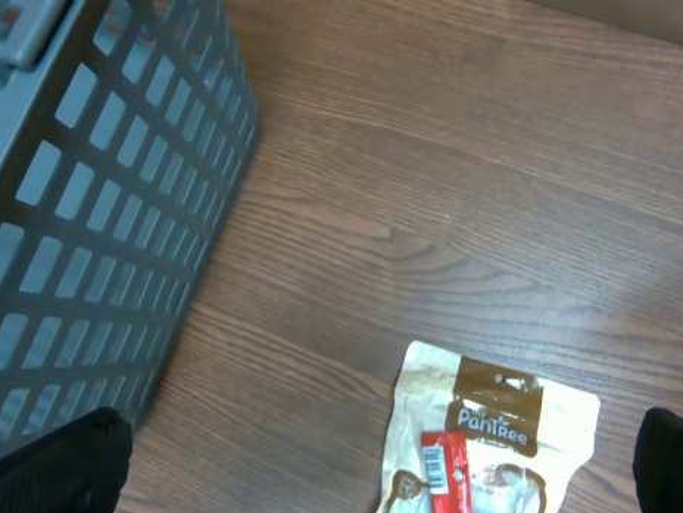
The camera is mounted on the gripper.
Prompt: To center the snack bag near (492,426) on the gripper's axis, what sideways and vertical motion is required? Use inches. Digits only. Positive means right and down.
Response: [3.5, 7.7]

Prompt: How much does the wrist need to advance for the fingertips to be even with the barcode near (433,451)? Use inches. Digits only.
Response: 7.5

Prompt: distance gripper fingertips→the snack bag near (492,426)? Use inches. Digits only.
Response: 11.6

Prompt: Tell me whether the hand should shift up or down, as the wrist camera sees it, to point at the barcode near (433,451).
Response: down

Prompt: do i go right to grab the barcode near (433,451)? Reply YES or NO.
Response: YES.

